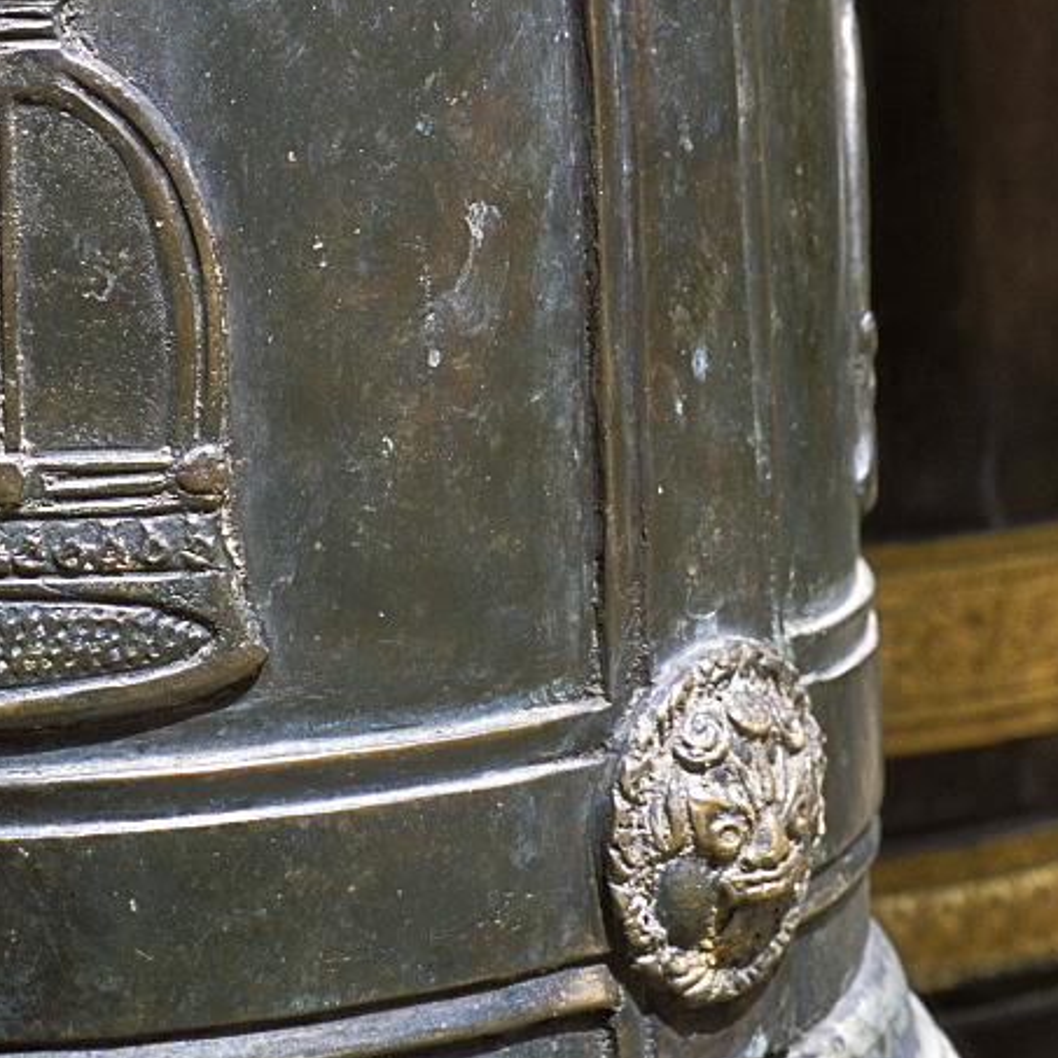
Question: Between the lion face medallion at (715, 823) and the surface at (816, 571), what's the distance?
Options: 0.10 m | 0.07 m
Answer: 0.10 m

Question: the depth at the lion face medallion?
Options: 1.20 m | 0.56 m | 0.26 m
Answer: 1.20 m

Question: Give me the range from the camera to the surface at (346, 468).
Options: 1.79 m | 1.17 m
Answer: 1.17 m

